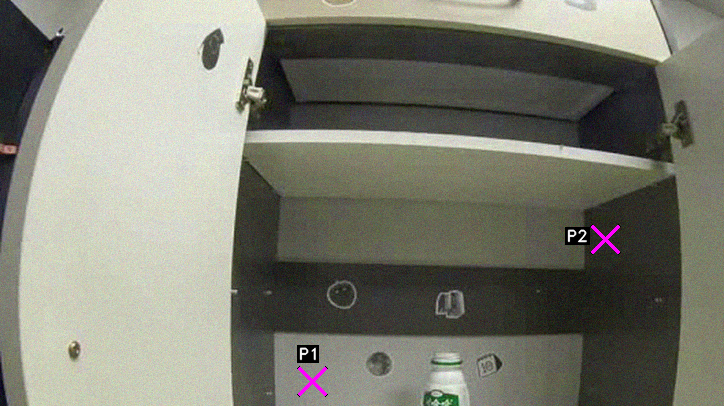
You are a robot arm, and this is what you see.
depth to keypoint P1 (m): 0.620
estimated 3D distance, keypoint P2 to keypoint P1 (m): 0.517
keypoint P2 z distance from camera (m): 0.585
